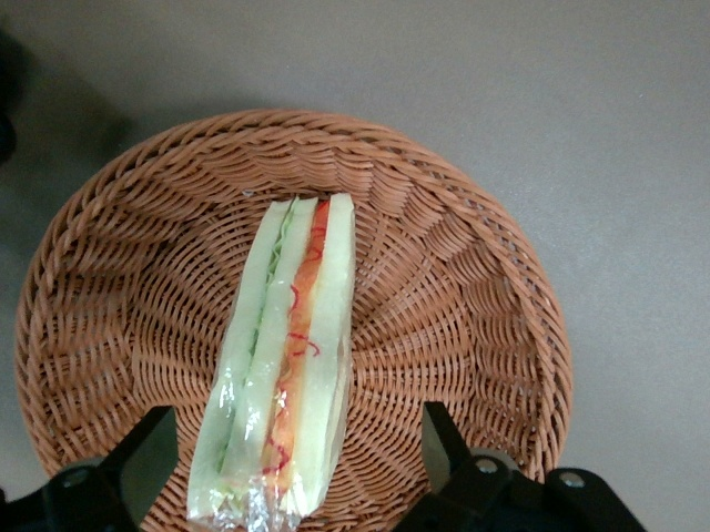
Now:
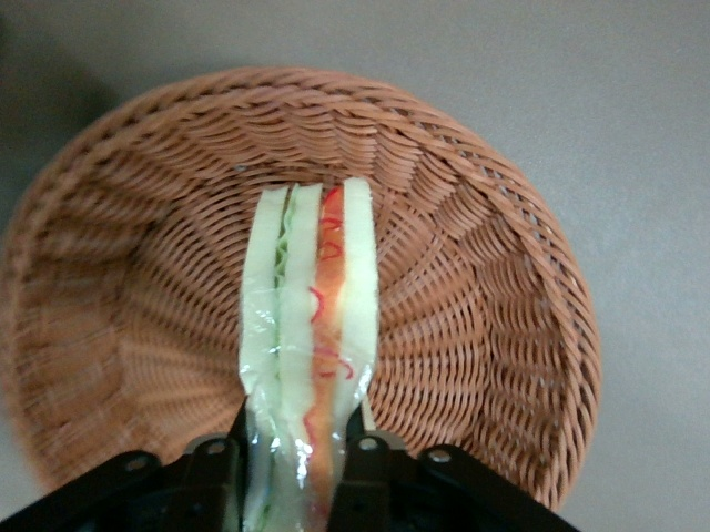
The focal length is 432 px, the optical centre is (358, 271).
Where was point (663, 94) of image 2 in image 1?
[629, 134]
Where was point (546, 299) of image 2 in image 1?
[523, 317]
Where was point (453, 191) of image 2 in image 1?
[440, 218]
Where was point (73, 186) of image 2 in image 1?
[99, 211]
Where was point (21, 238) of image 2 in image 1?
[51, 257]
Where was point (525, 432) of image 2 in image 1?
[506, 437]
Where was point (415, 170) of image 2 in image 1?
[407, 199]
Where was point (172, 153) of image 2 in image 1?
[188, 181]
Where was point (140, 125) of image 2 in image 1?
[162, 157]
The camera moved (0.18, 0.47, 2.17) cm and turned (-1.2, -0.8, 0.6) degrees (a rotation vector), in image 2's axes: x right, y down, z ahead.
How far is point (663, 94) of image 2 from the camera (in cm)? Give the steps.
Match in image 1: (629, 134)
Lens distortion: small
Without the rotation = (629, 134) rotated by (1.2, 0.8, -0.6) degrees = (638, 120)
Parallax in y = 120 - 94 = 26 px
Pixels from centre = 120 - 271 = -151 px
Depth = (focal length * move down - pixels from centre * move ahead) / parallax = (432 * 0.47 - (-151) * 2.17) / 26 = (203.04 - (-327.67)) / 26 = 530.71 / 26 = 20.4 cm
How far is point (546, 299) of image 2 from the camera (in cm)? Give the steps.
Match in image 1: (523, 317)
Lens distortion: small
Without the rotation = (523, 317) rotated by (1.2, 0.8, -0.6) degrees = (530, 306)
Parallax in x = 530 - 546 = -16 px
Pixels from centre = 530 - 358 = 172 px
Depth = (focal length * move right - pixels from centre * move ahead) / parallax = (432 * 0.18 - 172 * 2.17) / (-16) = (77.76 - 373.24) / (-16) = -295.48 / (-16) = 18.5 cm
